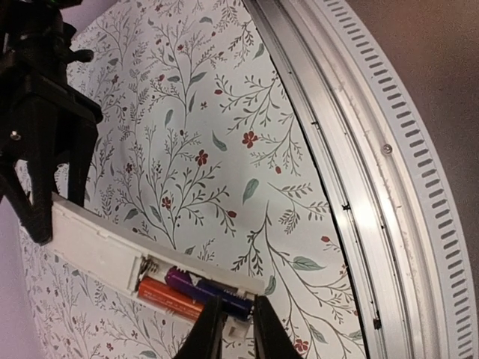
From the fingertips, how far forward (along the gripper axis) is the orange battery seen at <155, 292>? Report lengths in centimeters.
Around 1.2 cm
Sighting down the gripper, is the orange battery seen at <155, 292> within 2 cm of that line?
No
